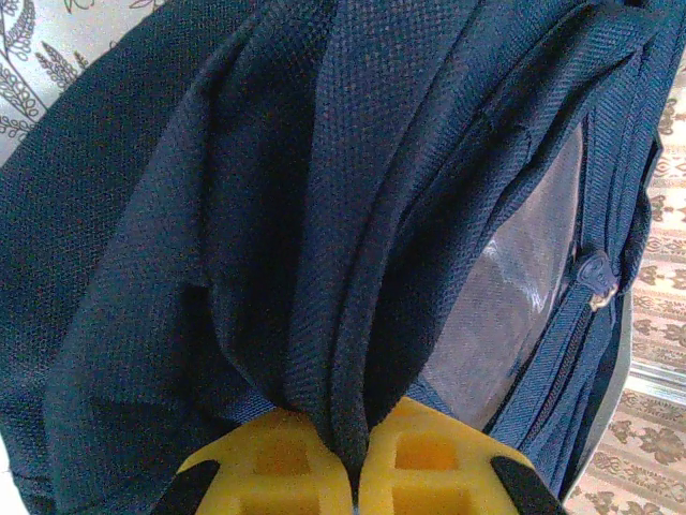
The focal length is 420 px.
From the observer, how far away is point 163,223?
6.7cm

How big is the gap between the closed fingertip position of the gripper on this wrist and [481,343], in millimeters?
108

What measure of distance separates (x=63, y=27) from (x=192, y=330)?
0.105 m

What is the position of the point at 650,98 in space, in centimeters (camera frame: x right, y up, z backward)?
(13.7, 7.2, -18.7)

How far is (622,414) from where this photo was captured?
810 mm

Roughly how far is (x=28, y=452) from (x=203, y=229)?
0.058 meters

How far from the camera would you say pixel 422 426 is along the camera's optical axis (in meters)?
0.073

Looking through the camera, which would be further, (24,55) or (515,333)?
(515,333)

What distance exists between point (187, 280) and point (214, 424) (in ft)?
0.114

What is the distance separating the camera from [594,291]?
22.7cm

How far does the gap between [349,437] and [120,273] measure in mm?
46

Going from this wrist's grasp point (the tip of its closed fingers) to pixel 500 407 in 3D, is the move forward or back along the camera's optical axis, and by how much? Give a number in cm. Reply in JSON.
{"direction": "forward", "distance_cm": 11.2}

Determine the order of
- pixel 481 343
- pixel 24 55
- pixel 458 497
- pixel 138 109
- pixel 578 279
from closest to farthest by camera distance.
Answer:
pixel 458 497 → pixel 138 109 → pixel 24 55 → pixel 481 343 → pixel 578 279

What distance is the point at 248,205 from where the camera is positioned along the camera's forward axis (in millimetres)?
71

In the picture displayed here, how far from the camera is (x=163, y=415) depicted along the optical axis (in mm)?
79

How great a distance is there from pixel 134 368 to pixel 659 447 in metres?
0.964

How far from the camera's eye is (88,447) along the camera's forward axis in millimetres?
74

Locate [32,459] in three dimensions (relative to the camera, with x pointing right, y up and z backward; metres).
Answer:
(-0.061, -0.039, -0.081)

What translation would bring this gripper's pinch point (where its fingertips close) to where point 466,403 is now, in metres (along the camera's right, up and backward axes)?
(0.053, -0.032, -0.095)

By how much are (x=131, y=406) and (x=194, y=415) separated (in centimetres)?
1.3

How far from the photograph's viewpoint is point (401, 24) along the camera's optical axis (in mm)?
58

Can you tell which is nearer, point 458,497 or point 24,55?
point 458,497

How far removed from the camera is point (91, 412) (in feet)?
0.239

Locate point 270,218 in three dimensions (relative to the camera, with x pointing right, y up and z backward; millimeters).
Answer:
(-13, 7, -73)

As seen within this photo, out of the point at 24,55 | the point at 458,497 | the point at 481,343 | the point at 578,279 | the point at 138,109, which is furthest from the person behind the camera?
the point at 578,279

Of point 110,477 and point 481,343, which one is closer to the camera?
point 110,477

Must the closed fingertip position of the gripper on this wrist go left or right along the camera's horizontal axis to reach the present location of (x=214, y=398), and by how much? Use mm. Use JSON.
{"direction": "left", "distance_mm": 29}
